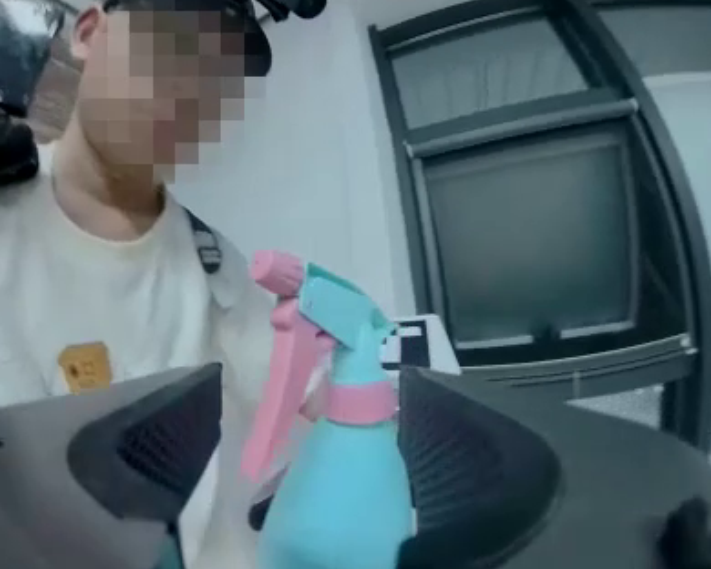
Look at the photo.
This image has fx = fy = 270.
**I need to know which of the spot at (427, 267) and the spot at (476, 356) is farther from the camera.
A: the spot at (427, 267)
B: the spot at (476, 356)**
B

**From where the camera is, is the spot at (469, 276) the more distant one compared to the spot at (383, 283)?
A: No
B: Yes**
B

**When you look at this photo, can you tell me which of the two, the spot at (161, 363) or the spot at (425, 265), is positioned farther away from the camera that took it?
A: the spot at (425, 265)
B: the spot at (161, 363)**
A

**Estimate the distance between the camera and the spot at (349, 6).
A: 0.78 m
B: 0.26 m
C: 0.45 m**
A

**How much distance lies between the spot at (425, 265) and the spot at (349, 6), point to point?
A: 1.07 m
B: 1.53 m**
A

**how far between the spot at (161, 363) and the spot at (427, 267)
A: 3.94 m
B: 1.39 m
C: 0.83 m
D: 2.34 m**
C

